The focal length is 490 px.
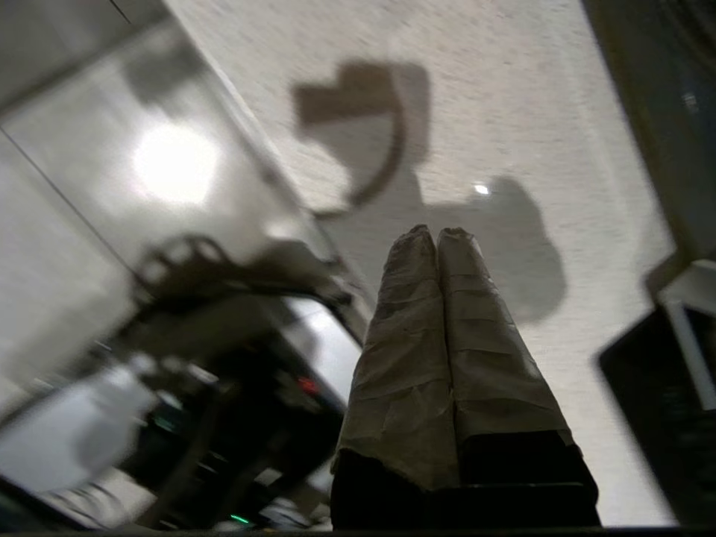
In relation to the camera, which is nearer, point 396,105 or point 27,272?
point 396,105

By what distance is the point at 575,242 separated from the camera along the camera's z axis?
303 millimetres

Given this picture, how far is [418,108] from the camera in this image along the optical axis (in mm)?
257

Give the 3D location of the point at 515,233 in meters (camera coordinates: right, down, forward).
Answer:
(0.097, -0.021, 0.291)

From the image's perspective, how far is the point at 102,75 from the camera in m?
0.980

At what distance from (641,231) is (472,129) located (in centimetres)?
14.1

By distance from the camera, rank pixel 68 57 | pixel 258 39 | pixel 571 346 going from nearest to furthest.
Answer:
pixel 258 39, pixel 571 346, pixel 68 57

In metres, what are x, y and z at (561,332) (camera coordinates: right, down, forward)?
(0.138, 0.043, 0.319)

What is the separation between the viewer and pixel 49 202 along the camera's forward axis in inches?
40.30

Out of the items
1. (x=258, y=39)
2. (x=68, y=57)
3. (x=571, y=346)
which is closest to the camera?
(x=258, y=39)

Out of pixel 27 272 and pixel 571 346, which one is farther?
pixel 27 272

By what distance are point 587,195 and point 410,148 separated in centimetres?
12.2

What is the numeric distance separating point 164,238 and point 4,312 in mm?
364

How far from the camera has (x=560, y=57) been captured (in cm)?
26.7

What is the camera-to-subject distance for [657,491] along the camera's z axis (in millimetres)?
377

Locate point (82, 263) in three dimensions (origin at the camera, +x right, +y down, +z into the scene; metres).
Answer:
(-0.586, -0.010, 1.062)

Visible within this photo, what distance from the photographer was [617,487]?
0.369m

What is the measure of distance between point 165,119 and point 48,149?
233mm

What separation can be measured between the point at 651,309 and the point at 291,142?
0.881 ft

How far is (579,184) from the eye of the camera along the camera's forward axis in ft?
0.957

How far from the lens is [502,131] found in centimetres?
27.2

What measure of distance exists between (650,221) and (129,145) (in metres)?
1.000

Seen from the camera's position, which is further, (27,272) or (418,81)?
(27,272)
